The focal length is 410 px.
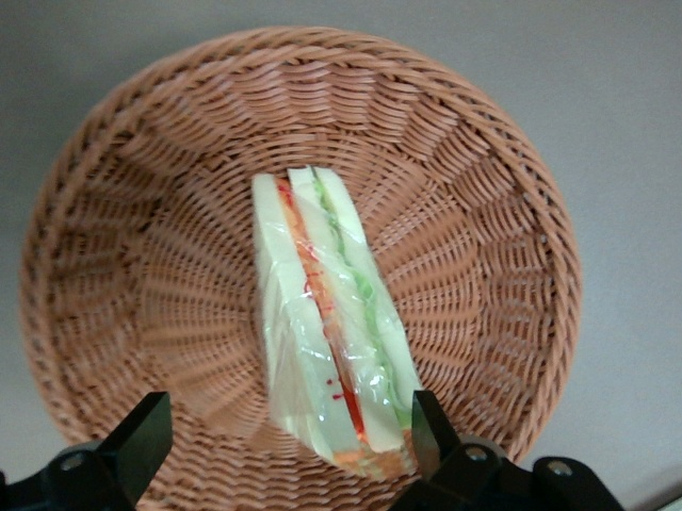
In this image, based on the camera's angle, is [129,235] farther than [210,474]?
No

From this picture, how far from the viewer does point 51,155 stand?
0.24m

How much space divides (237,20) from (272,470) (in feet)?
0.91

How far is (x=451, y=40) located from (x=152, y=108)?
166 millimetres

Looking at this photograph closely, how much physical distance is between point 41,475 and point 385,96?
196 millimetres

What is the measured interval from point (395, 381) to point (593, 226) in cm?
17.4

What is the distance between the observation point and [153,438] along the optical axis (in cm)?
13.1

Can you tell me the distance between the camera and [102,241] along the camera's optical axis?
227 mm

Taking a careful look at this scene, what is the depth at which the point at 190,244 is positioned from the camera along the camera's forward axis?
24.6 cm

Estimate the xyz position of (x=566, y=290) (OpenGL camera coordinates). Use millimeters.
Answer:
(116, -15, -214)

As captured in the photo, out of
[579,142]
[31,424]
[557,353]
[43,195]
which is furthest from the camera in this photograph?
[31,424]

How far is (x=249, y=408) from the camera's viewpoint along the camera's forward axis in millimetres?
268

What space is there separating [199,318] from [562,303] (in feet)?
0.68

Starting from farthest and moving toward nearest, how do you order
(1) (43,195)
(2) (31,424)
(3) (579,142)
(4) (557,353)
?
1. (2) (31,424)
2. (3) (579,142)
3. (4) (557,353)
4. (1) (43,195)

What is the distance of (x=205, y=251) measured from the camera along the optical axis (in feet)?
0.81

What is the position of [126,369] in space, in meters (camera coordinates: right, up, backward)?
(-0.134, -0.067, -0.253)

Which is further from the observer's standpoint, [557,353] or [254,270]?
[254,270]

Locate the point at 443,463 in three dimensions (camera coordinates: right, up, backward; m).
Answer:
(0.025, -0.051, -0.103)

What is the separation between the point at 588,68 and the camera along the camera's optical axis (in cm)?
24.1

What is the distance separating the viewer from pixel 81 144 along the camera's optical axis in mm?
194

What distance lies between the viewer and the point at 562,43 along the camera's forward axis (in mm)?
237

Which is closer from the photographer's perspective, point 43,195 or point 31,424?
point 43,195

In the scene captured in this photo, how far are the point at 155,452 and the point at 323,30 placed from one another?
183 millimetres
